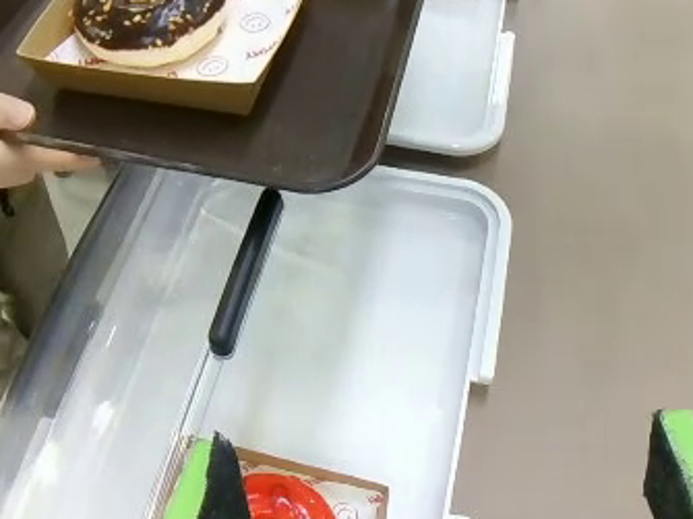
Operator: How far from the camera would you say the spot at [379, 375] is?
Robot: 21.2 in
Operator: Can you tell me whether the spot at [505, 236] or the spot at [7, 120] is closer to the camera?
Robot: The spot at [7, 120]
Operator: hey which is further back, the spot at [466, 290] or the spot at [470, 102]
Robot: The spot at [470, 102]
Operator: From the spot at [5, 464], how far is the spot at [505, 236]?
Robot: 16.1 in
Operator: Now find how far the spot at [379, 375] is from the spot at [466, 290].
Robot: 3.9 in
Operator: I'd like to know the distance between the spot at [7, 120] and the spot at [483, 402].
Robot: 14.5 in
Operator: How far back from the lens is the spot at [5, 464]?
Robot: 18.4 in
